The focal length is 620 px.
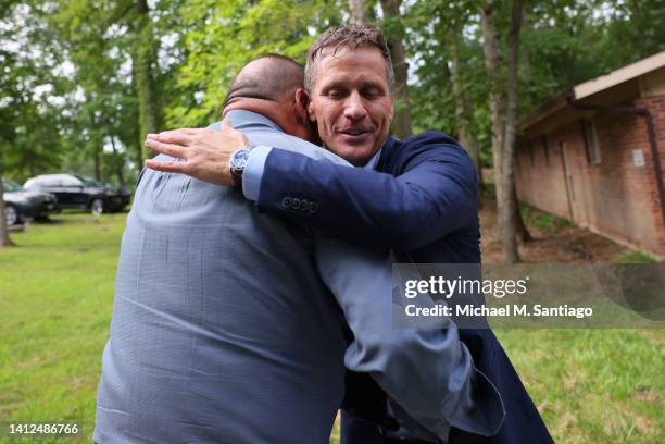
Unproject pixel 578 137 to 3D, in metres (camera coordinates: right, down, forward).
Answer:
(6.04, -2.07, 15.27)

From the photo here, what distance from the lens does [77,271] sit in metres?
12.9

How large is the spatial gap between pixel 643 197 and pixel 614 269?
2369 mm

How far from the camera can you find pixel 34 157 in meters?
39.5

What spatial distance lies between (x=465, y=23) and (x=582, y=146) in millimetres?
6935

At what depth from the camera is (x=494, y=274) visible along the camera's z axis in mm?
2510

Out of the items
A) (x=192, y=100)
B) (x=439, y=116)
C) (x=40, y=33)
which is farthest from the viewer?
(x=40, y=33)

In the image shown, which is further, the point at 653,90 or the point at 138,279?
the point at 653,90

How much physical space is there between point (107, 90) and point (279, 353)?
33181 mm

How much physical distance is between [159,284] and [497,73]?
10.6 metres

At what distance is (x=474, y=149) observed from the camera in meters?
20.4

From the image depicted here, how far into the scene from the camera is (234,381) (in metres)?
1.32

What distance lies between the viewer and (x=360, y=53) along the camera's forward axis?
1752 mm

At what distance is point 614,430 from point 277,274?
12.6ft

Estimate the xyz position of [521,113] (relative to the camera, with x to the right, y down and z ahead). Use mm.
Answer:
(3819, -2190, 12594)

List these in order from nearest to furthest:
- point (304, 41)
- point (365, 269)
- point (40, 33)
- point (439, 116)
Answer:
1. point (365, 269)
2. point (304, 41)
3. point (439, 116)
4. point (40, 33)

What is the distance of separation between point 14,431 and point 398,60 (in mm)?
6690

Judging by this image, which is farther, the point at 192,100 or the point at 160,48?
the point at 160,48

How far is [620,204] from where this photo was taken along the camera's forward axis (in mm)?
12570

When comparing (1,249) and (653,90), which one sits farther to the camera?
(1,249)

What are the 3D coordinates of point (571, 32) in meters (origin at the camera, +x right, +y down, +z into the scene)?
(9.49, -7.54, 24.73)

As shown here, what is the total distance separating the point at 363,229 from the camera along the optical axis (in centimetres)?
131

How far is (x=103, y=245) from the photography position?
1767cm
